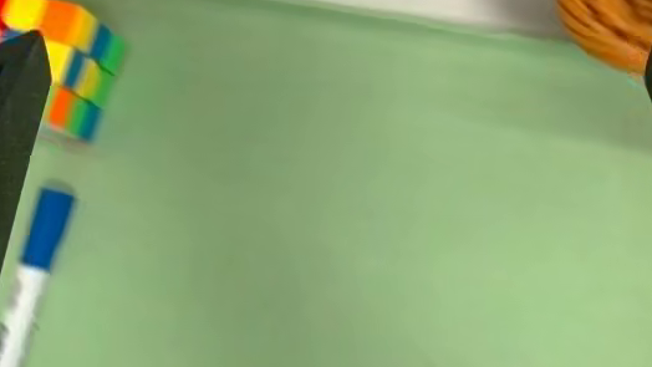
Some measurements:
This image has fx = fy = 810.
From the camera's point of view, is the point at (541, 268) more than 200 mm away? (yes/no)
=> Yes
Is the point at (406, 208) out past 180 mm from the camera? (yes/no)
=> Yes
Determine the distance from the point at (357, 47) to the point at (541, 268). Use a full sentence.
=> The straight-line distance between the point at (357, 47) and the point at (541, 268) is 134 mm.
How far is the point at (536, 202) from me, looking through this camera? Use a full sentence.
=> From the viewpoint of this photo, the point at (536, 202) is 378 mm away.
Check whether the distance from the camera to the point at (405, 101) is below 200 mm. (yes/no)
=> No
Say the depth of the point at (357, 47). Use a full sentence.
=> The camera's distance to the point at (357, 47) comes out to 398 mm.
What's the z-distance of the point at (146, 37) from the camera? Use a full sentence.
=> The camera sees the point at (146, 37) at a depth of 411 mm.
